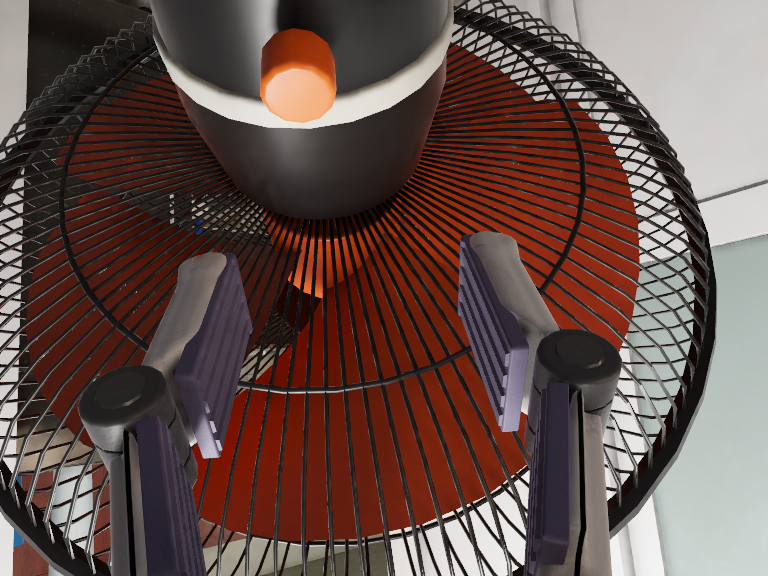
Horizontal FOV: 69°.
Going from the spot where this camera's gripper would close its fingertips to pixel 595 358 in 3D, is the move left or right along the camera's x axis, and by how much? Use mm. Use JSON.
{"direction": "right", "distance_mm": 45}

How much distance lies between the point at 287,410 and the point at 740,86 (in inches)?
47.16

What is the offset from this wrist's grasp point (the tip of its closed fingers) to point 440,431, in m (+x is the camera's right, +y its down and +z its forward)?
(0.029, 0.050, 0.081)

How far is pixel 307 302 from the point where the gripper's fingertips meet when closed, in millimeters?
252

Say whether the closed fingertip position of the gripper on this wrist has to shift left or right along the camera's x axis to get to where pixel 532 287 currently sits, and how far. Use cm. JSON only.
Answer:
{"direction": "right", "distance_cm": 3.9}

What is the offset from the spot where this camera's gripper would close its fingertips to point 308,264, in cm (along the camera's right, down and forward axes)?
(-3.5, -1.9, 17.6)

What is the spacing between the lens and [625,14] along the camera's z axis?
1267 mm

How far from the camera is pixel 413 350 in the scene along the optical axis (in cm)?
28.5

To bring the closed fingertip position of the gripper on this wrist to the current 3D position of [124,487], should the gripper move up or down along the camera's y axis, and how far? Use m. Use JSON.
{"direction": "down", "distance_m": 0.027}

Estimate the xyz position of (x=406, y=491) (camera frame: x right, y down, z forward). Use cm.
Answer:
(0.9, 7.7, 21.1)

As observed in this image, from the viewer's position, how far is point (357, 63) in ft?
0.601

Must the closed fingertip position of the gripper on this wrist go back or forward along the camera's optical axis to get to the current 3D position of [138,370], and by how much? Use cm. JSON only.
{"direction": "back", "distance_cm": 3.4}

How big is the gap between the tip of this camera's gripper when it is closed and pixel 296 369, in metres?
0.176

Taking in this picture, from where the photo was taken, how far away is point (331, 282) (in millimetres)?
325

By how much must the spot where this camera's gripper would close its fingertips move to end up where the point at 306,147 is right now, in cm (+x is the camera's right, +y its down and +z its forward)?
(-2.1, -5.7, 7.0)

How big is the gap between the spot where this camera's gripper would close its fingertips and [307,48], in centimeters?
7.6

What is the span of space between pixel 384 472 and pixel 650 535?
1.149 m

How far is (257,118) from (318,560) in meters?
4.763

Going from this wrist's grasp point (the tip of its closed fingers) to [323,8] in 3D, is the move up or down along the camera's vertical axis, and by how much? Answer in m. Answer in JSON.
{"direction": "up", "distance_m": 0.088}

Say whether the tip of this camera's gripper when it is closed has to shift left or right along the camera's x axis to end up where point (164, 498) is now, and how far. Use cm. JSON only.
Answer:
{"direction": "left", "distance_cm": 2.4}
